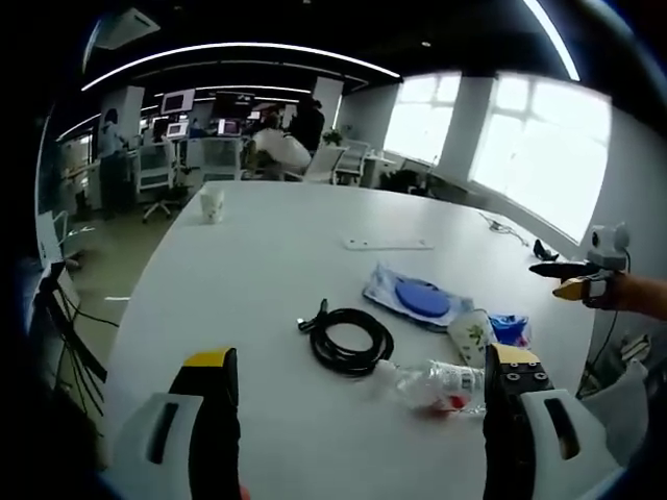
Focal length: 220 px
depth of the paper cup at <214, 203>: 45 cm
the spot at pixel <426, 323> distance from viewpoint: 34 cm
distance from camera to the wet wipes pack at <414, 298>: 38 cm
